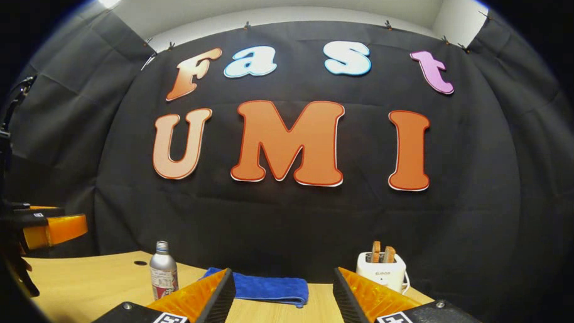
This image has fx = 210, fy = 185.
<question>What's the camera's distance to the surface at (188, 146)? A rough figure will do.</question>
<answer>68 centimeters</answer>
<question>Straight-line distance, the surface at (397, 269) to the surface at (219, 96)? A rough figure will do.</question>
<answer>86 centimeters</answer>
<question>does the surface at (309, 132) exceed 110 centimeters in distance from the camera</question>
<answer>No</answer>
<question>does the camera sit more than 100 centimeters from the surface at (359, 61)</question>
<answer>No</answer>
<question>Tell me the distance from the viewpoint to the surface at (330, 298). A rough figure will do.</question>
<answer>46 centimeters</answer>
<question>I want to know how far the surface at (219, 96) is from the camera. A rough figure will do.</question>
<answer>73 centimeters</answer>
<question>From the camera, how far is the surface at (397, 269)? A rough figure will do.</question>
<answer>34 centimeters</answer>
